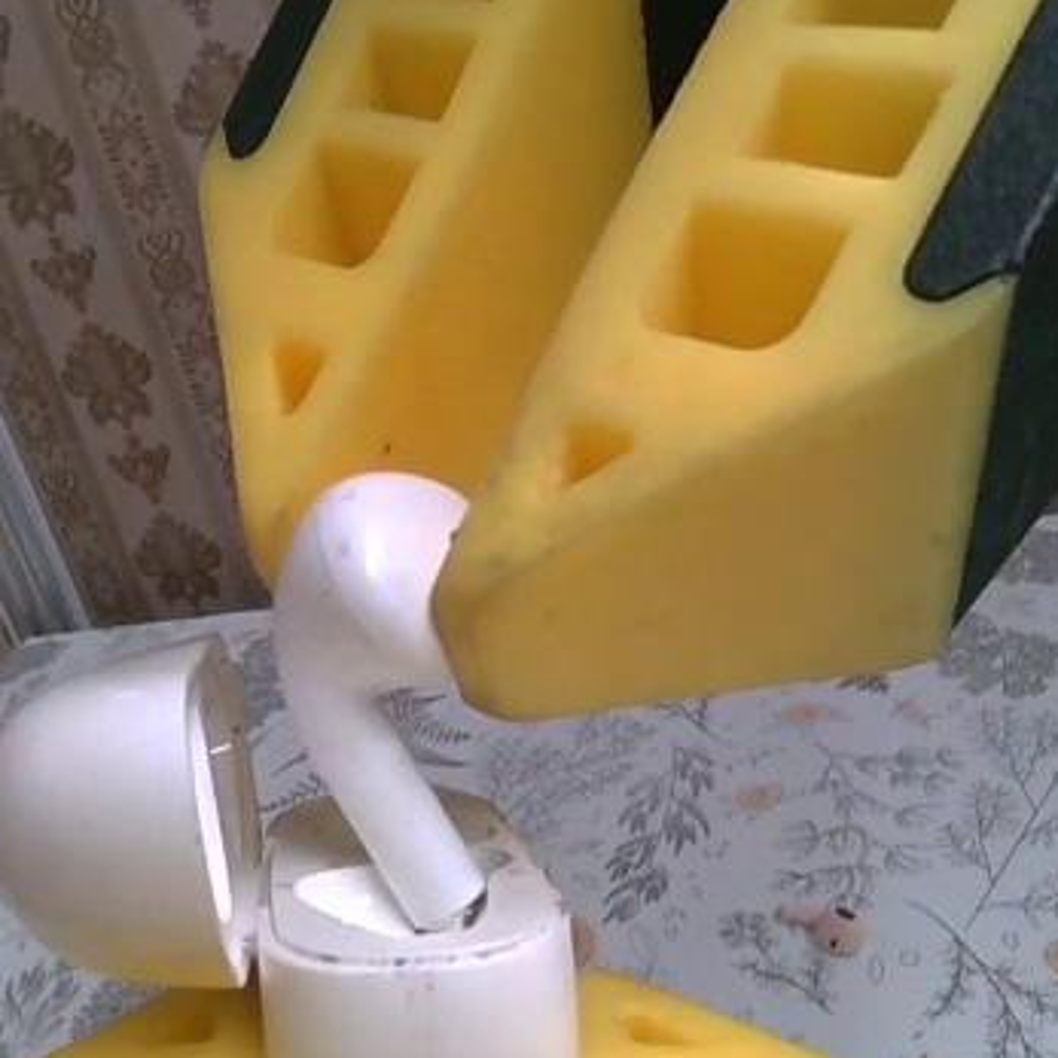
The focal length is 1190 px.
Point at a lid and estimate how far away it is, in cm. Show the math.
Pixel: (123, 821)
Opposite edges: (99, 668), (143, 979)
Span in pixels = sqrt((143 - 99)^2 + (979 - 668)^2) = 314 px
Actual span: about 2.0 cm
Distance = focal length * actual span / span in pixels = 1190 * 2.0 / 314 = 7.6 cm
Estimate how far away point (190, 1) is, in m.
0.652
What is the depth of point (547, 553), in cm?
7.3
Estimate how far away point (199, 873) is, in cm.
6.8
